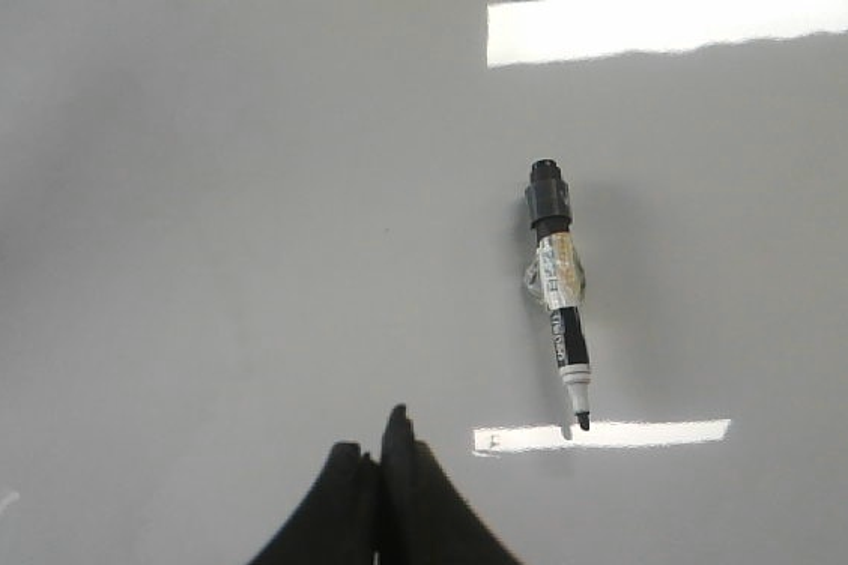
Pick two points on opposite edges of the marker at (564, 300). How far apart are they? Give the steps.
True size ≈ 13.2 cm
Edge pixels: (545, 159), (581, 427)
Size in pixels = √((581 - 545)² + (427 - 159)²) = 270 px
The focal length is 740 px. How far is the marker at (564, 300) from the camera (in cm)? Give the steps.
Distance from the camera = focal length × true size / size in pixels = 740 × 13.2 / 270 = 36.2 cm
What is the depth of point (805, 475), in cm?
35.0
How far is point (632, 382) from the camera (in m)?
0.367
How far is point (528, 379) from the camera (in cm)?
37.2
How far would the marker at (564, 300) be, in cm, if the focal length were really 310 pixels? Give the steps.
Distance from the camera = focal length × true size / size in pixels = 310 × 13.2 / 270 = 15.2 cm
